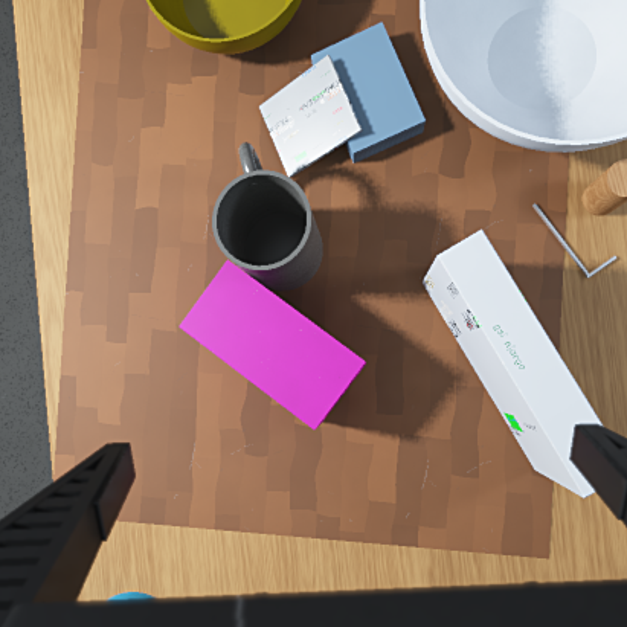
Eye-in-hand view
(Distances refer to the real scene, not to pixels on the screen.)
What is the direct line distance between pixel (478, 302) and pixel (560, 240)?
149 mm
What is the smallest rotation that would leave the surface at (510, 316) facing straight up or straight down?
0 degrees
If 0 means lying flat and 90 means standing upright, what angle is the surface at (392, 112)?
0 degrees
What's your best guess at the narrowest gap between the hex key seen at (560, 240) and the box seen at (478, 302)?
74 mm
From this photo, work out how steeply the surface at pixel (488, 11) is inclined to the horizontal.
38 degrees
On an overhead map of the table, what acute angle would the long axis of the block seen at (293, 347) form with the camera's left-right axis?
37 degrees
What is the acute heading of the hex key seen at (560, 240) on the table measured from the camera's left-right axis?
55 degrees
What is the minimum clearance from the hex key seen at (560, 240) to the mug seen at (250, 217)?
171 mm
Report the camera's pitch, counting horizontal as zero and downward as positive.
82 degrees
